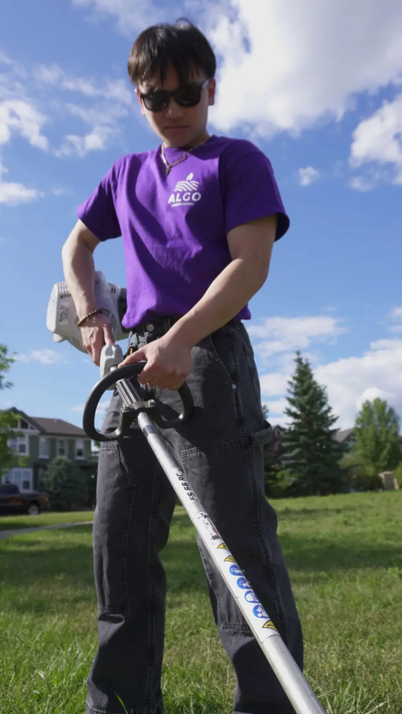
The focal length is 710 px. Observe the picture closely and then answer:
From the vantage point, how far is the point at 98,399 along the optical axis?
2005 millimetres

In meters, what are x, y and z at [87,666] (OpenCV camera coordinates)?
(-0.46, 1.26, 2.94)

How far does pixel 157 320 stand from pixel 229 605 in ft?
2.88

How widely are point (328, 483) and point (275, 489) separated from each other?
3.07 m

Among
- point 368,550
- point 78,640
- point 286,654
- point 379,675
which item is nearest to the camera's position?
point 286,654

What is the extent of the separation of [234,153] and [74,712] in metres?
1.91

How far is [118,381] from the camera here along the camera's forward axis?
2.02 m

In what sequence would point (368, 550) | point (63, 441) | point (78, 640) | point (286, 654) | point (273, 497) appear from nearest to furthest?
point (286, 654) < point (78, 640) < point (368, 550) < point (273, 497) < point (63, 441)

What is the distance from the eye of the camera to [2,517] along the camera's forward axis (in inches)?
1238

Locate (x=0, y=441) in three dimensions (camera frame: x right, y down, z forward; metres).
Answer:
(-3.72, 1.57, 13.34)

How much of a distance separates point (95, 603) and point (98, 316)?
3532 mm

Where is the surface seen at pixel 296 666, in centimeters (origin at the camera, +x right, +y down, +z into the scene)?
(18, 57, 133)

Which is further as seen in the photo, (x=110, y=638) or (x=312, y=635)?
(x=312, y=635)

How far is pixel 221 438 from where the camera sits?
6.86ft

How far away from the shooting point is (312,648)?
337 cm

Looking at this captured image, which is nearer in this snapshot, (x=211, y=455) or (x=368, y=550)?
(x=211, y=455)

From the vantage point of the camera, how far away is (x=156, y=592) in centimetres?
229

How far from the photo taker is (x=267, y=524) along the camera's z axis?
6.88ft

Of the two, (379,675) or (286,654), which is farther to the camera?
(379,675)

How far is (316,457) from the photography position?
40.7 m

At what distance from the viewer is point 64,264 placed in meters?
2.66

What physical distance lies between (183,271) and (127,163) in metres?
0.60

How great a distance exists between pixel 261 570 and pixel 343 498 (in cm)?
2204
